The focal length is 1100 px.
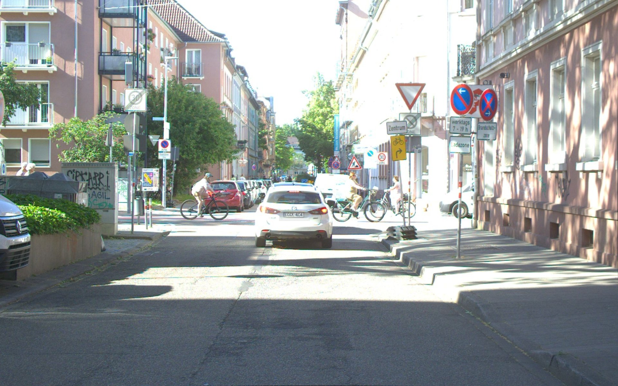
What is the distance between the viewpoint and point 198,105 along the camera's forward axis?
6552 centimetres

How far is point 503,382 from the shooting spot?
342 inches

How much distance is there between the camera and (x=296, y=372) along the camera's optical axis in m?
8.94

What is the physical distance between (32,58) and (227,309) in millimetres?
42722

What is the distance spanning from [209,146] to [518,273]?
47.5 m

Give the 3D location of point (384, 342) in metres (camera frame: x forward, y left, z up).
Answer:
(10.88, -0.76, -1.50)

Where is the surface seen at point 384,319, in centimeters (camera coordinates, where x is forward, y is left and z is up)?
(1266, -89, -149)

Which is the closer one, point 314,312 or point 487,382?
point 487,382

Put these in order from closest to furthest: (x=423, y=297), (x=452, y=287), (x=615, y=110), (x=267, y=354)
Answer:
(x=267, y=354), (x=423, y=297), (x=452, y=287), (x=615, y=110)

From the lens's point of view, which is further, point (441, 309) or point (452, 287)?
point (452, 287)

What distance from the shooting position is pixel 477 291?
14.7 m

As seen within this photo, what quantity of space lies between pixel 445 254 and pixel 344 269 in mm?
2380

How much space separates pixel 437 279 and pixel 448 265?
1.22 metres

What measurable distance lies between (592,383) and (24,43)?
160 ft

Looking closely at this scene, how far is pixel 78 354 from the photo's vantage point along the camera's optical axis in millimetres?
9923

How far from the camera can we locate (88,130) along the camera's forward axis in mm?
49725

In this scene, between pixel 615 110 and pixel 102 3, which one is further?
pixel 102 3

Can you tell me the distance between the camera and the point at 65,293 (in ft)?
51.8

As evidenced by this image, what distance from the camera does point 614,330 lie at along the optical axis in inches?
435

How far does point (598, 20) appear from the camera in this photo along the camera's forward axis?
18835 millimetres

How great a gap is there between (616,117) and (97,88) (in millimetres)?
38802

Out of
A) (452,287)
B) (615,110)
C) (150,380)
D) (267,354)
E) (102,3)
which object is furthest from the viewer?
(102,3)

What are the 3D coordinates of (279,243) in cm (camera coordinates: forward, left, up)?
(2558, 63, -124)
